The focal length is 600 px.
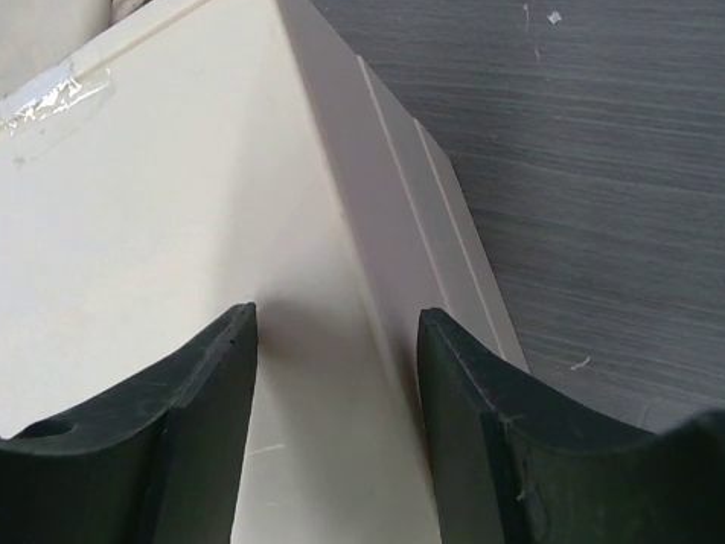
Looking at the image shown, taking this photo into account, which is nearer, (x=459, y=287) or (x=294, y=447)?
(x=294, y=447)

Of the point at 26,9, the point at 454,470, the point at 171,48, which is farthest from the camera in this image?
the point at 26,9

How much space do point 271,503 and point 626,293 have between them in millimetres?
262

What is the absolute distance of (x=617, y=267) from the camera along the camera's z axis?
1.125 ft

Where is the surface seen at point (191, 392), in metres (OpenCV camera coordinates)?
(-0.026, 0.018, 0.090)

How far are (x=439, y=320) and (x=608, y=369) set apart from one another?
0.246 meters

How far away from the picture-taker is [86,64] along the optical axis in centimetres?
17.8

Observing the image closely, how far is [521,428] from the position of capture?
0.074 meters

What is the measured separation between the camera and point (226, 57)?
0.159 meters

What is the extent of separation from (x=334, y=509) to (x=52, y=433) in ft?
0.274

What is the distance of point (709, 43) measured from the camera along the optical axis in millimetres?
334

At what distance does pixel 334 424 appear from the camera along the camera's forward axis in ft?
0.461

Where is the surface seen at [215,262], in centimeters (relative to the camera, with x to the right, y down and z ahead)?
(-3.9, -0.2, 15.6)

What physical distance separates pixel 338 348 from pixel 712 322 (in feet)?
0.872

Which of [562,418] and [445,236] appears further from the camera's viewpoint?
[445,236]

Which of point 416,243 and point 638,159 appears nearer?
point 416,243

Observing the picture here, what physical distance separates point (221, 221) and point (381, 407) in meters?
0.063

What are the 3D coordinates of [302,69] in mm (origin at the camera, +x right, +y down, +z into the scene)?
(-16, -53, 153)

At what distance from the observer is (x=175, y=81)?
0.165 meters

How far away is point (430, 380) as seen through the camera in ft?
0.401

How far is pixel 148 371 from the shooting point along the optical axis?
0.099 metres

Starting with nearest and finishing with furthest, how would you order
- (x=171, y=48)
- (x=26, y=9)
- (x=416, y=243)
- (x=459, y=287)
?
(x=171, y=48)
(x=416, y=243)
(x=459, y=287)
(x=26, y=9)

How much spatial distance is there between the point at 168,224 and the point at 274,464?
6.9 cm
